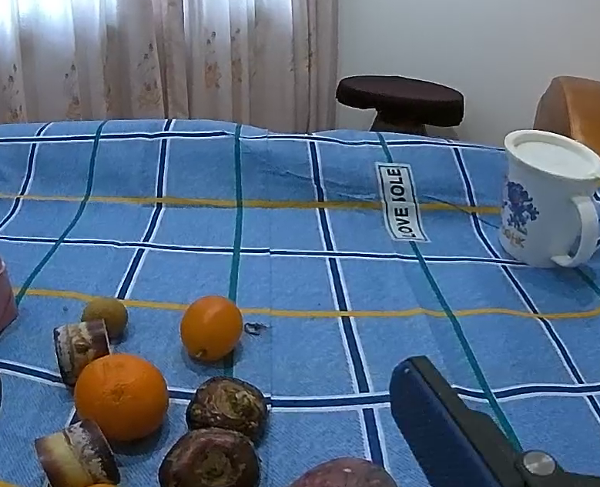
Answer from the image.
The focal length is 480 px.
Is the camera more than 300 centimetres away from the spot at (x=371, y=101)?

No

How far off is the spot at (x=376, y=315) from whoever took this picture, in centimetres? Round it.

Looks like 32 centimetres.

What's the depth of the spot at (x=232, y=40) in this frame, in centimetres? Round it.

Around 179 centimetres.

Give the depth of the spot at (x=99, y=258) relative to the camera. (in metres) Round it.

It's roughly 0.35 metres from the lens.

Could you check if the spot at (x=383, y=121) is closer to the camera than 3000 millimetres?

Yes

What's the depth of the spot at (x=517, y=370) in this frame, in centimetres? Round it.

Maybe 27 centimetres.

